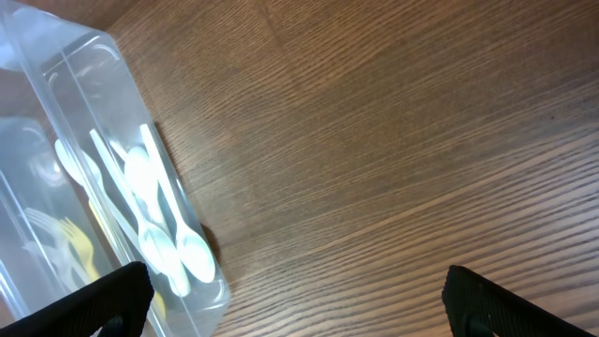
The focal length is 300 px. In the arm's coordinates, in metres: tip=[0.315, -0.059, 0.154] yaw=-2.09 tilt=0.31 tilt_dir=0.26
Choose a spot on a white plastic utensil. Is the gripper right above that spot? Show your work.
White plastic utensil: pixel (194, 252)
Where the gripper would land: (342, 169)
Error right in the image ~ -0.144 m
Error up in the image ~ -0.093 m
Image right, in the arm's axes = (cos(yaw), sin(yaw)) = (cos(-2.09), sin(-2.09)) = (-0.496, -0.868)
Image up, in the arm's axes = (-sin(yaw), cos(yaw)) = (0.868, -0.496)
Move = error right * image right + error up * image up = -0.144 * (-0.496, -0.868) + (-0.093) * (0.868, -0.496) = (-0.009, 0.171) m
Goal = tip + move = (0.315, -0.059) + (-0.009, 0.171) = (0.306, 0.112) m
Length of the move = sqrt((-0.009)**2 + 0.171**2) = 0.171 m
Lined up (within 0.02 m)? 0.171 >= 0.02, so no
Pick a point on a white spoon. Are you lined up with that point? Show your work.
White spoon: pixel (65, 159)
Where the gripper would land: (342, 169)
Error right in the image ~ -0.296 m
Error up in the image ~ -0.006 m (measured parallel to the ground, though from here the point appears above the landing spot)
Image right, in the arm's axes = (cos(yaw), sin(yaw)) = (cos(-2.09), sin(-2.09)) = (-0.496, -0.868)
Image up, in the arm's axes = (-sin(yaw), cos(yaw)) = (0.868, -0.496)
Move = error right * image right + error up * image up = -0.296 * (-0.496, -0.868) + (-0.006) * (0.868, -0.496) = (0.142, 0.260) m
Goal = tip + move = (0.315, -0.059) + (0.142, 0.260) = (0.457, 0.201) m
Length of the move = sqrt(0.142**2 + 0.260**2) = 0.296 m
Lined up (within 0.02 m)? 0.296 >= 0.02, so no
